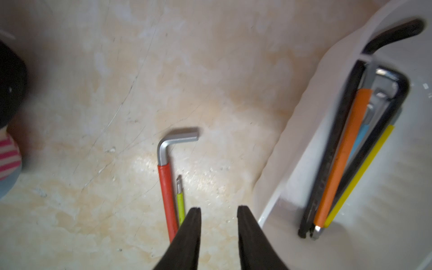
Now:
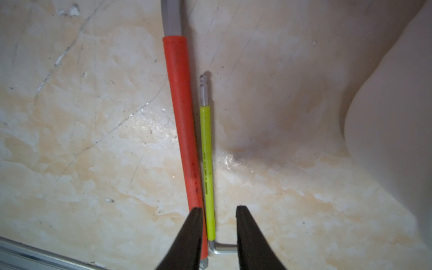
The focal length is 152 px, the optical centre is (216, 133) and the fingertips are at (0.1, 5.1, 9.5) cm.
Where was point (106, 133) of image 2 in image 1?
[122, 207]
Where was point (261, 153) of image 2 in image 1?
[213, 215]
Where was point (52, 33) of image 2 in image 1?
[99, 159]
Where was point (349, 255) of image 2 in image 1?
out of view
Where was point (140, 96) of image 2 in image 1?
[144, 187]
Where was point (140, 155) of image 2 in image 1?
[141, 219]
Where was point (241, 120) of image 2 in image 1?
[200, 198]
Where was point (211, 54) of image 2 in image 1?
[182, 167]
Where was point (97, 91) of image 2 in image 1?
[119, 185]
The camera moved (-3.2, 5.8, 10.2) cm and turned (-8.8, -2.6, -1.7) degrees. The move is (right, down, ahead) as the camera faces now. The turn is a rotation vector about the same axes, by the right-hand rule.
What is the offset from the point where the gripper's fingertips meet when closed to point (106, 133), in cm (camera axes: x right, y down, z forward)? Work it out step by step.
Same point in image 1: (122, 207)
Lens distortion: small, but non-square pixels can throw off triangulation
Depth by eye ≈ 12.3 cm
Right of the camera = (x - centre x) · depth / focal length = (106 - 216) · 12.3 / 152 = -8.9 cm
Down from the camera = (y - centre y) · depth / focal length = (133 - 133) · 12.3 / 152 = 0.0 cm
From the fingertips = (right, down, depth) - fingertips = (-8.9, 0.0, 12.3) - (0.1, 5.1, 9.5) = (-9.0, -5.1, 2.8) cm
Would the fingertips close on that exact spot? no
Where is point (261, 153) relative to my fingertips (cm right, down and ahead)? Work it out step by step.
Same point in image 1: (213, 215)
Lens distortion: small
Without the rotation = (213, 215) rotated by (8.8, 2.6, 1.7) degrees = (218, 187)
Parallax in x = 218 - 261 = -43 px
Pixels from centre = 218 - 216 = 2 px
Depth = (focal length · move right - pixels from centre · move ahead) / parallax = (152 · (-3.2) - 2 · 10.2) / (-43) = (-486.4 - 20.4) / (-43) = -506.8 / (-43) = 11.8 cm
Right of the camera ≈ 3.5 cm
Down from the camera ≈ 1.4 cm
From the fingertips = (right, down, depth) - fingertips = (3.5, 1.4, 11.8) - (0.1, 5.1, 9.5) = (3.4, -3.7, 2.3) cm
Would the fingertips close on that exact spot? no
